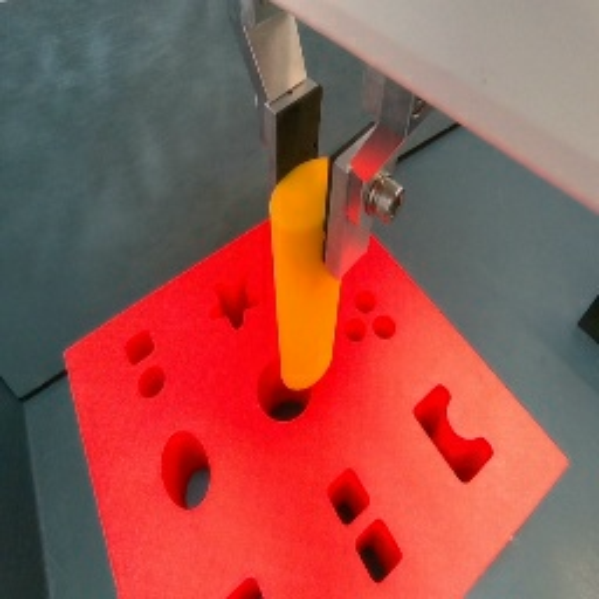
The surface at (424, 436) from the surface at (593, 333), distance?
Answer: Just about 188 millimeters.
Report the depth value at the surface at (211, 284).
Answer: Depth: 278 millimeters.
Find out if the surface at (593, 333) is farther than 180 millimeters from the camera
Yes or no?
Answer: Yes
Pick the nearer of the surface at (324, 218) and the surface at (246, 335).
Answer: the surface at (324, 218)
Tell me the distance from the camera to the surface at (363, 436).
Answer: The camera is 216 millimeters from the surface at (363, 436).
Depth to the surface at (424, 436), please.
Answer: Close to 214 millimeters.
